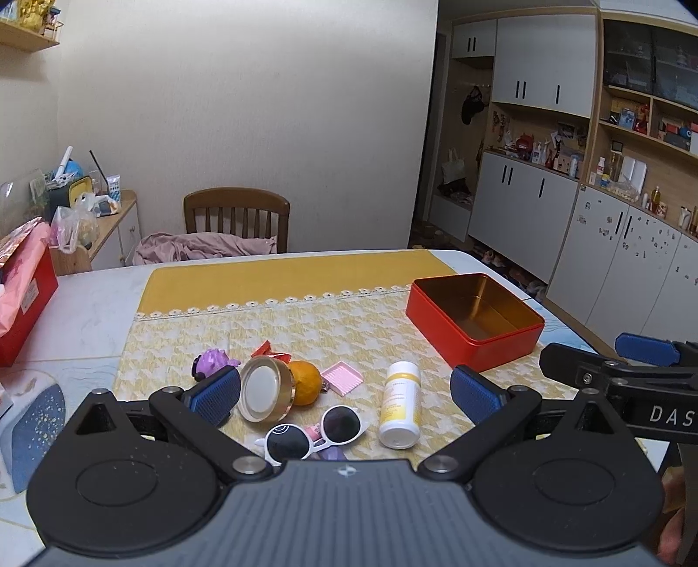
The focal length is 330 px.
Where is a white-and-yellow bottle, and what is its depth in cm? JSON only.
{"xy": [399, 410], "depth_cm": 33.2}
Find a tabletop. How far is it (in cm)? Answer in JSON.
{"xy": [87, 314], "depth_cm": 47.2}
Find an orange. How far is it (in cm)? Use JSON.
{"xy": [306, 382], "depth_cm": 35.9}
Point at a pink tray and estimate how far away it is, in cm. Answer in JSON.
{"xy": [343, 377], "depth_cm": 42.9}
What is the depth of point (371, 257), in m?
0.778
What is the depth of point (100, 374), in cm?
36.5
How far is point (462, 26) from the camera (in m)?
2.253
